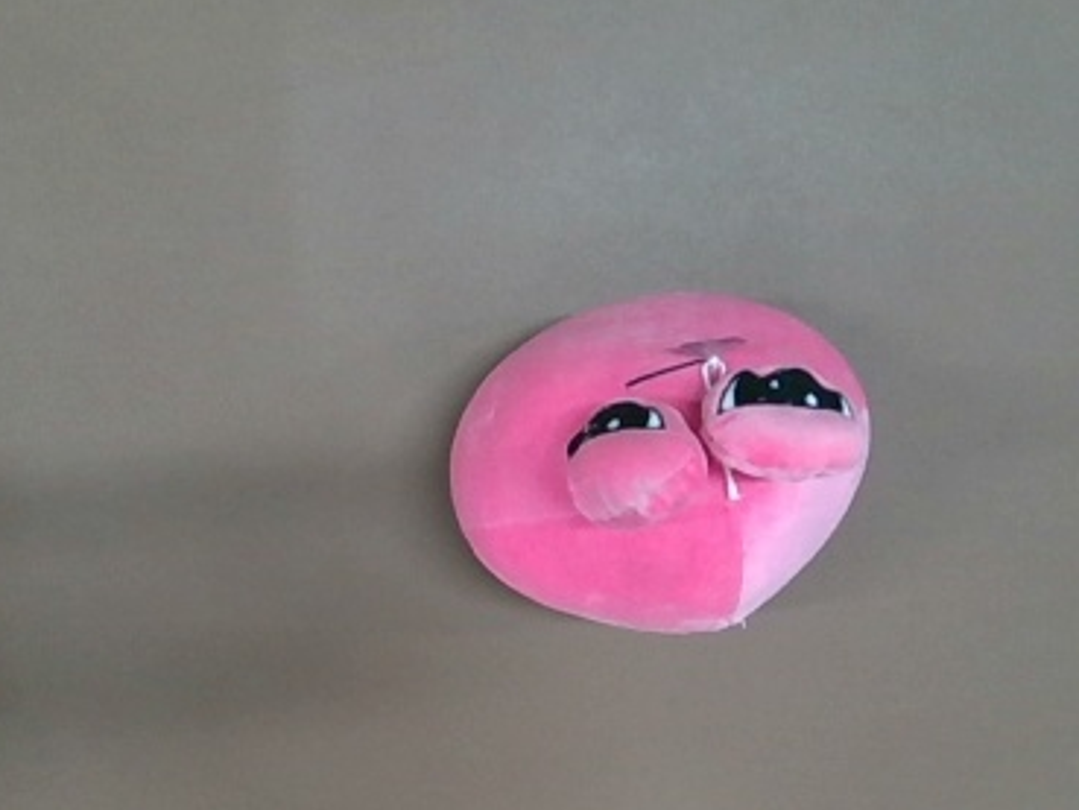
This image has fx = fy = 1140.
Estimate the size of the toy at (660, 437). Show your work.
Real size ≈ 14.3 cm
Edge pixels: (660, 296), (660, 630)
Apparent size = 630 - 296 = 334 px
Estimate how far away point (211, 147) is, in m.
0.543
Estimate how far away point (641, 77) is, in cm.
53.8
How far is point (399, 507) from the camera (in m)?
0.584
